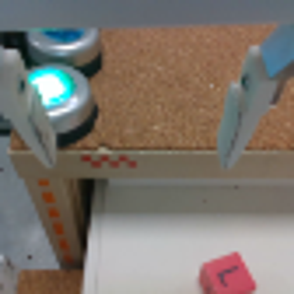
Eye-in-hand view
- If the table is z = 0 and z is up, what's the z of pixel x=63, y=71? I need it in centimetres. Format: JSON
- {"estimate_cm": 4}
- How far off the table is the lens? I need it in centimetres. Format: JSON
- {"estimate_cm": 24}
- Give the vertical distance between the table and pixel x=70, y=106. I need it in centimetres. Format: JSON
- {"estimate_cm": 3}
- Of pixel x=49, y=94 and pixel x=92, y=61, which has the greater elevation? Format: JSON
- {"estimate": "pixel x=49, y=94"}
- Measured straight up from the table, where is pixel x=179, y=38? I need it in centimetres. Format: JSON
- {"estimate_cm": 0}
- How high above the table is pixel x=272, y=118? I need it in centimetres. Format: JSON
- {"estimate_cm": 0}
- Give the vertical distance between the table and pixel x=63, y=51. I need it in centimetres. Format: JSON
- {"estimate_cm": 4}
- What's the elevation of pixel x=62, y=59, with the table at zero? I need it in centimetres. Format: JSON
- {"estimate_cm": 3}
